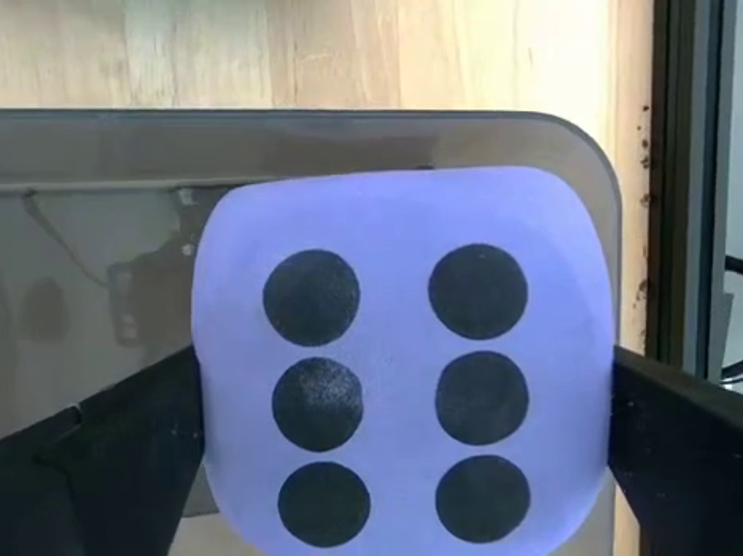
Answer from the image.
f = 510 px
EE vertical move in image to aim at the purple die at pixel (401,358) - Up.
